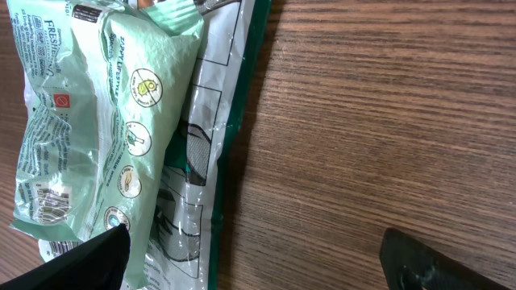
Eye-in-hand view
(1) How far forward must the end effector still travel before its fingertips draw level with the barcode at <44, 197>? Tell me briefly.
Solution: I'd say 2.9 cm.
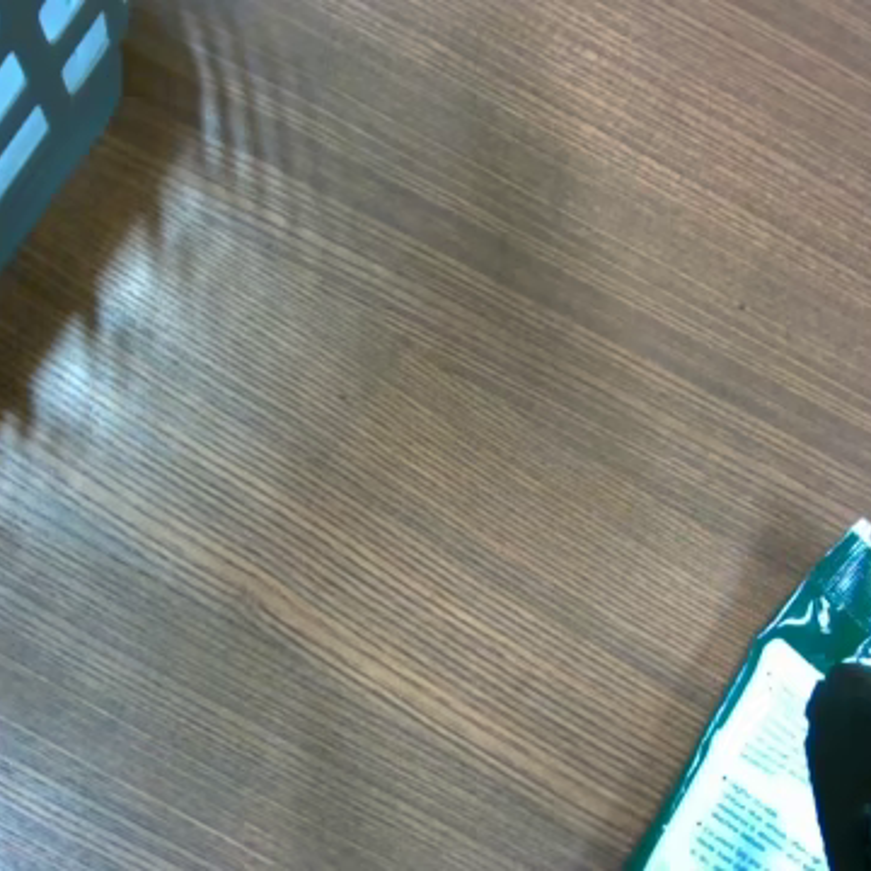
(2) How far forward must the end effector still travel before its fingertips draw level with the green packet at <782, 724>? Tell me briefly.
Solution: I'd say 10.5 cm.
